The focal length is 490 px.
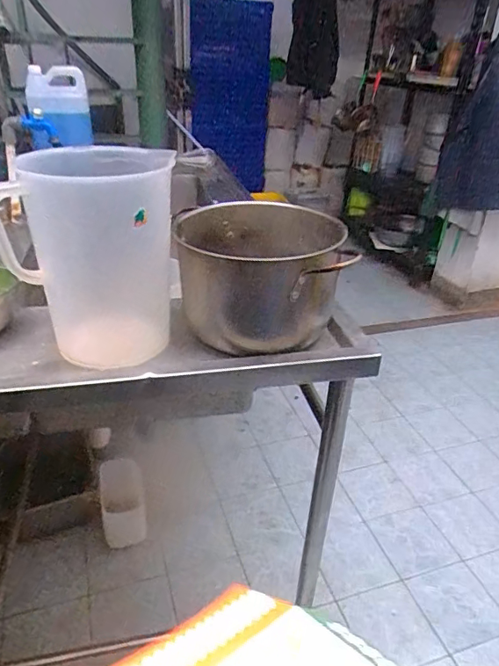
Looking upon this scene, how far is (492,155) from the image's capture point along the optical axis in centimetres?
210.0

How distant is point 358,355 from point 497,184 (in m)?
1.891

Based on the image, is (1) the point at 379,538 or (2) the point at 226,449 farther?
(2) the point at 226,449

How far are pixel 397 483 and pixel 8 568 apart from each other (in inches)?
46.21

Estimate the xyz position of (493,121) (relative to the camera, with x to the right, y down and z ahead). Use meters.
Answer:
(1.008, -0.873, 2.038)

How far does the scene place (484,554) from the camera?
140.1cm

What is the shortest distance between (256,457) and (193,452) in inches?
9.07

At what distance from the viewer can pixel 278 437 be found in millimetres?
1827

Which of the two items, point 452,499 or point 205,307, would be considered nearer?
point 205,307

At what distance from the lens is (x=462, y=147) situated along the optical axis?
222.7 centimetres

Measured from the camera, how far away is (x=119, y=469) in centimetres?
145.2

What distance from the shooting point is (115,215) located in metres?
0.602

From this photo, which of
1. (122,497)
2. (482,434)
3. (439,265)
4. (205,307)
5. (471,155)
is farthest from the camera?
(439,265)

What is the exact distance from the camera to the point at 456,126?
88.21 inches

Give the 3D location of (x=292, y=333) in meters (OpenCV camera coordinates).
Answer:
(0.060, 0.001, 0.697)

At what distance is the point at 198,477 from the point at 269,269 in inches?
45.53

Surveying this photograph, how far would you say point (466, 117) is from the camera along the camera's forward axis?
82.73 inches

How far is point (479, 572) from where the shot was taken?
1354 millimetres

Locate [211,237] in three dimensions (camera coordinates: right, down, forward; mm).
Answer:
(-69, -171, 886)

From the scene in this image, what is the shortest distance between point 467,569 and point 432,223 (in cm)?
186.2

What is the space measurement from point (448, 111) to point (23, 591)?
243.5 cm

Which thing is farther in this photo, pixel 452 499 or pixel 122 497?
pixel 452 499

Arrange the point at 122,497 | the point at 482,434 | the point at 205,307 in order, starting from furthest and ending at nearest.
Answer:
the point at 482,434, the point at 122,497, the point at 205,307
